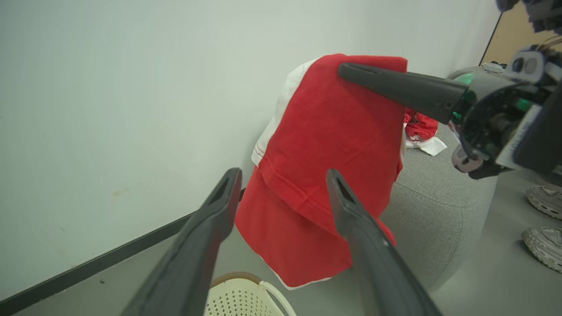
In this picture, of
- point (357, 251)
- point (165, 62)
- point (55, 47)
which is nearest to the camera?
point (357, 251)

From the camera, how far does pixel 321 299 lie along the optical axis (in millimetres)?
516

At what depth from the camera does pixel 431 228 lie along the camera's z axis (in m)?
0.367

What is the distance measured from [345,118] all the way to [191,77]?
428 millimetres

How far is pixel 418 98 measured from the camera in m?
0.141

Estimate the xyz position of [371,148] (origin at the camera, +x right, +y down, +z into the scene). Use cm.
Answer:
(7.2, -1.6, 17.2)

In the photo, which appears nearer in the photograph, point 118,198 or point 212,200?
point 212,200

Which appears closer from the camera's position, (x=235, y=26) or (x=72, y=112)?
(x=72, y=112)

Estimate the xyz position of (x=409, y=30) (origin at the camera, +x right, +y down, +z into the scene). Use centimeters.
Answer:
(60.2, -65.6, 97.6)

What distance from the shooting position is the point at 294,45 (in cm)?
60.8

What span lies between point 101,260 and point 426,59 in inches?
67.33

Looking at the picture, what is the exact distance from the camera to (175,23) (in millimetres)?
404

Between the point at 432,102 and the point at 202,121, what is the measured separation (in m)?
0.513

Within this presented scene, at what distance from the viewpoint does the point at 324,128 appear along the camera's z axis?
179 millimetres

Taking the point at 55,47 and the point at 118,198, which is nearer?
the point at 55,47

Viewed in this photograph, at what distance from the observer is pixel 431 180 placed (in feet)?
1.289

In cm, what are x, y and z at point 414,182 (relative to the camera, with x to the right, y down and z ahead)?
(24.7, 2.7, 39.4)

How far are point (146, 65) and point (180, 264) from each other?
0.478 m

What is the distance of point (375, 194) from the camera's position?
0.181 metres

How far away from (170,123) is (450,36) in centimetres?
162.2

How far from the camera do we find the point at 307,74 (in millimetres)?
179

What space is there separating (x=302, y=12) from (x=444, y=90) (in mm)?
577

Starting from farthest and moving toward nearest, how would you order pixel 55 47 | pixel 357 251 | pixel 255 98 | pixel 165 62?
pixel 255 98, pixel 165 62, pixel 55 47, pixel 357 251
